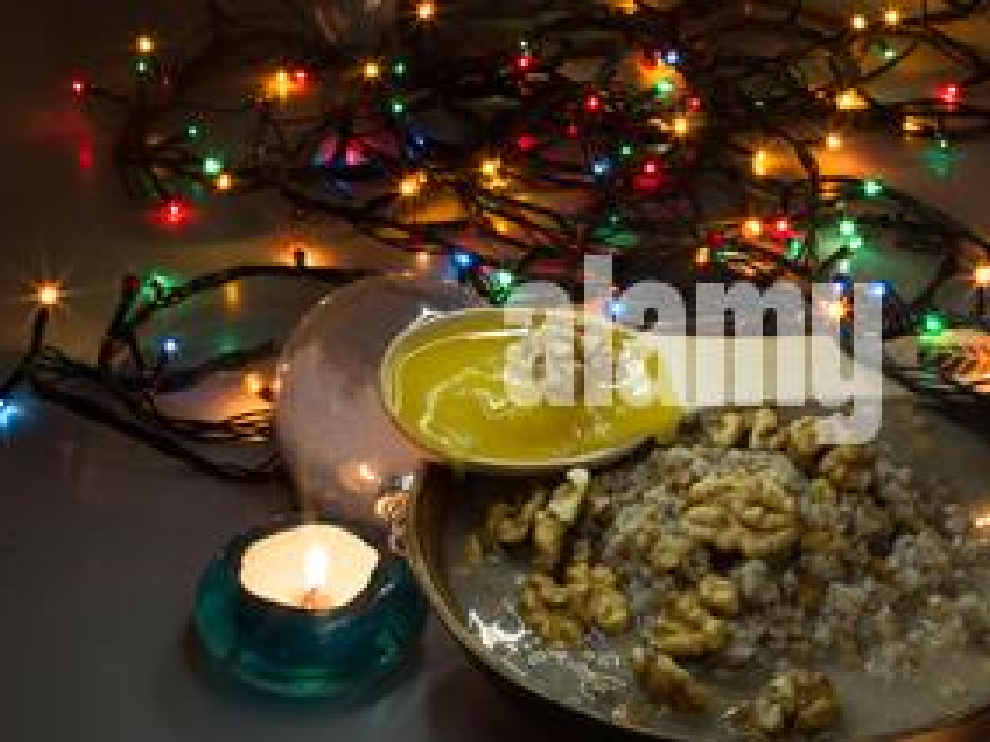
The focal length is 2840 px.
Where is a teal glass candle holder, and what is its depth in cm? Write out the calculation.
Position in the image: (306, 614)
Edges: (197, 607), (425, 617)
Span in pixels = sqrt((425 - 197)**2 + (617 - 607)**2) = 228 px
Actual span ~ 6.4 cm
Distance from the camera = focal length * actual span / span in pixels = 2840 * 6.4 / 228 = 79.7 cm
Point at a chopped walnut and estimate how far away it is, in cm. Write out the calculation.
Position in the image: (743, 516)
Edges: (690, 505), (799, 523)
Span in pixels = sqrt((799 - 690)**2 + (523 - 505)**2) = 110 px
Actual span ~ 3.1 cm
Distance from the camera = focal length * actual span / span in pixels = 2840 * 3.1 / 110 = 80.0 cm
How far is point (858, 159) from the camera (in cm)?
104.5
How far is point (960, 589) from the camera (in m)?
0.793
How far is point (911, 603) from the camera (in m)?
0.789
